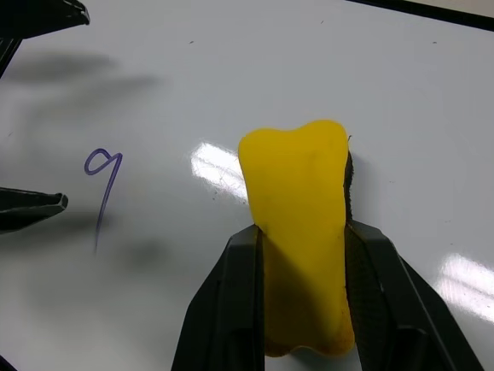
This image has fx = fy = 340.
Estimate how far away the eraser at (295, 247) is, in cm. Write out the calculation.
Real size ~ 6.4 cm
Endpoints: (292, 130), (299, 345)
Size in pixels = sqrt((299 - 292)**2 + (345 - 130)**2) = 215 px
Depth = focal length * real size / size in pixels = 340 * 6.4 / 215 = 10.1 cm
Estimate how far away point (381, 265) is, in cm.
7.2
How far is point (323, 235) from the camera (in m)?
0.094
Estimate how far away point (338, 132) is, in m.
0.106
